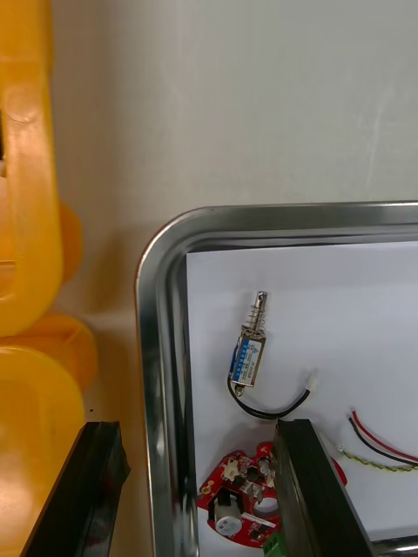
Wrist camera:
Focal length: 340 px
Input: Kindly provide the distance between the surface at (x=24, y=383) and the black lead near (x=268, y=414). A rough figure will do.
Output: That's roughly 14 cm.
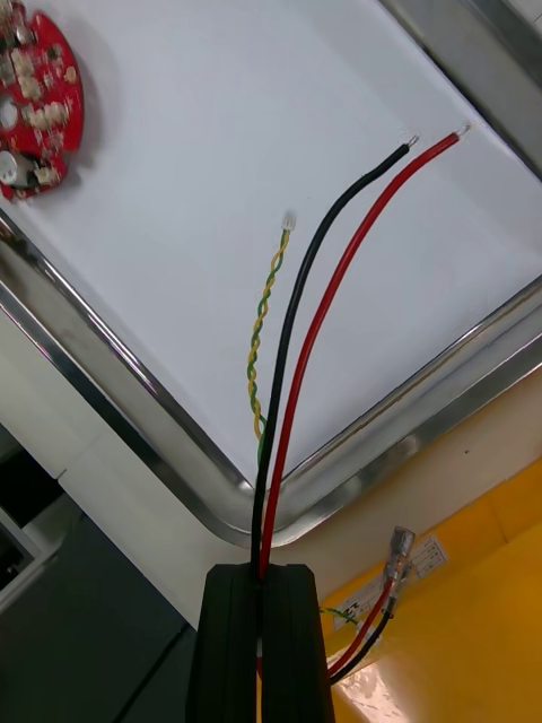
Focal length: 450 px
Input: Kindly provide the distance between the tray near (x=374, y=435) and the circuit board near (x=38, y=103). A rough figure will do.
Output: That's roughly 24 cm.
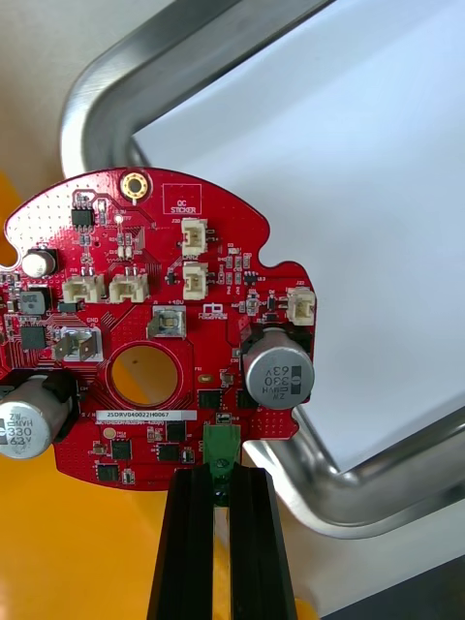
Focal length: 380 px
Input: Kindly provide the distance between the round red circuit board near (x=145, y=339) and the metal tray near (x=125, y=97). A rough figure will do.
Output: That's roughly 10 cm.
